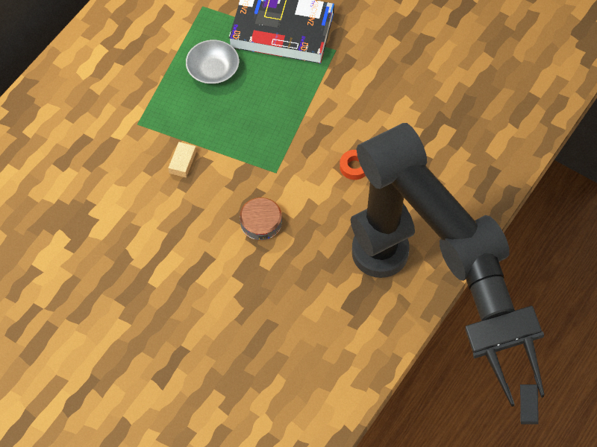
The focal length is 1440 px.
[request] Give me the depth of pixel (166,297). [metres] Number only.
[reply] 2.86
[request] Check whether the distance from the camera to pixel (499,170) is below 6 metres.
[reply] yes
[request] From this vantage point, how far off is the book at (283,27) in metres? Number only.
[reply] 3.14
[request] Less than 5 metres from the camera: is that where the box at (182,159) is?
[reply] yes
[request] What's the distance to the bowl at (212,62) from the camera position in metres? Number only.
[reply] 3.13
